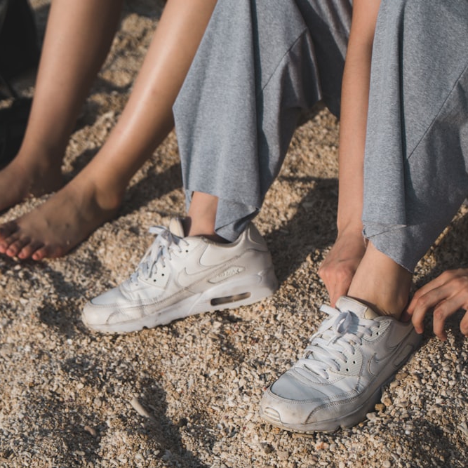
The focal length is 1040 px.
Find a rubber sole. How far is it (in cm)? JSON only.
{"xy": [198, 303], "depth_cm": 138.6}
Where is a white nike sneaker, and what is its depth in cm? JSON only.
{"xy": [184, 281], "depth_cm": 136.4}
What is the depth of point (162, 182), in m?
1.691
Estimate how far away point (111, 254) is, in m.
1.538
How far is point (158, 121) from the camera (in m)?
1.476
